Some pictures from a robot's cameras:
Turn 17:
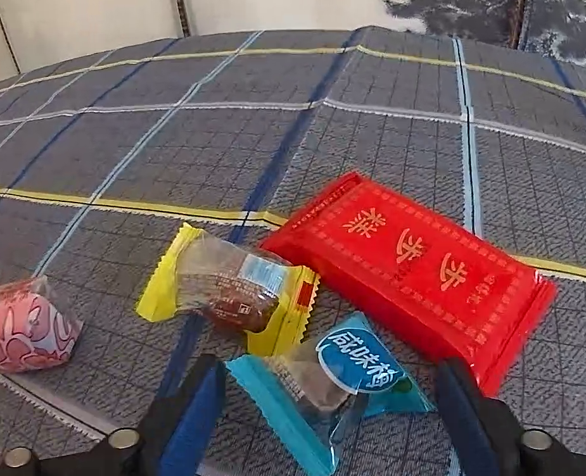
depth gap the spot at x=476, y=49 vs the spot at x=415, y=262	0.177 metres.
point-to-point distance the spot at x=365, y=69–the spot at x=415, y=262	0.203 metres.
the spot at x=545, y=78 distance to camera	0.272 metres.
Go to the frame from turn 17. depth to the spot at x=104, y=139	0.262 metres.
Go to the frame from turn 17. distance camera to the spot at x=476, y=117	0.227 metres.
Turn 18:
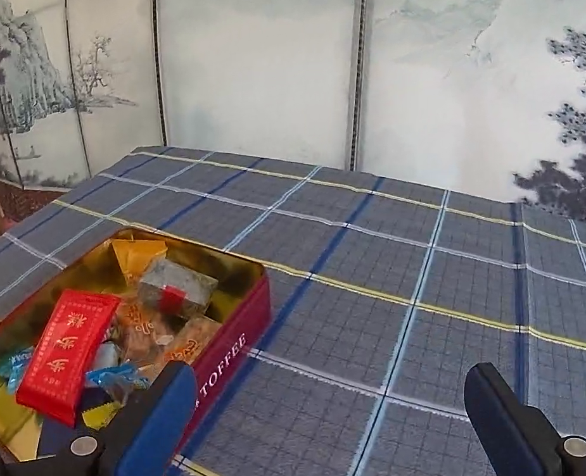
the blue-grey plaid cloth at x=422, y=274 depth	0.387 metres.
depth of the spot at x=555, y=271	0.382 metres.
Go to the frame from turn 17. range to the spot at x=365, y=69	0.284 metres.
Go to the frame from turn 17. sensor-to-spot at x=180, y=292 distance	0.134 metres.
